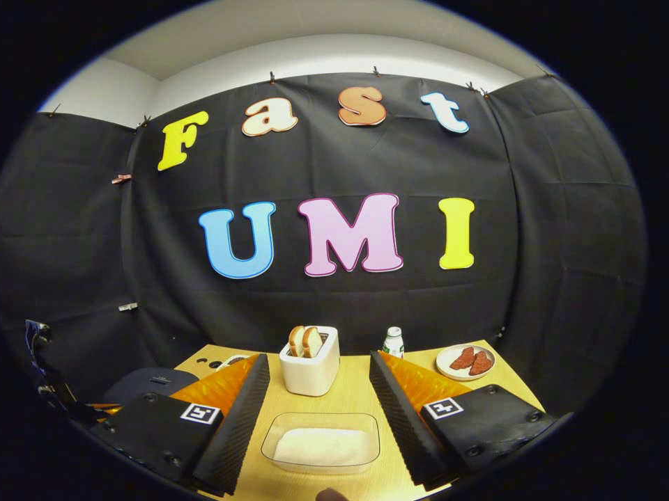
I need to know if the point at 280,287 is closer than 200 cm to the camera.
Yes

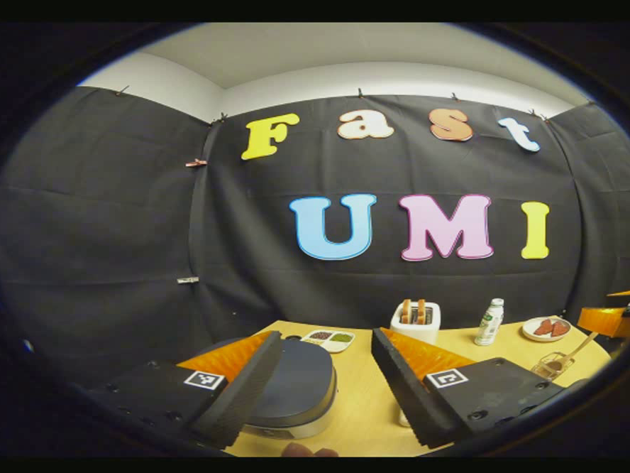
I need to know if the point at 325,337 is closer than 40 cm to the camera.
No

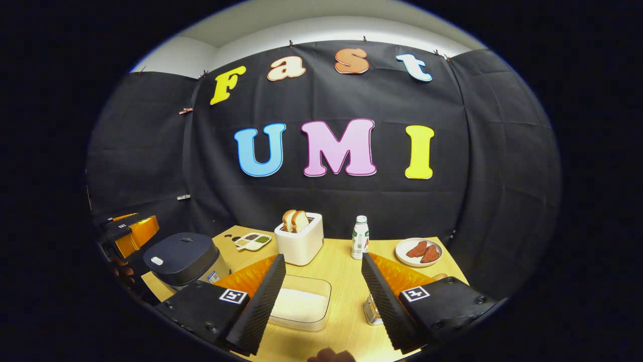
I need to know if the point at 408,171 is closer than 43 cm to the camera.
No

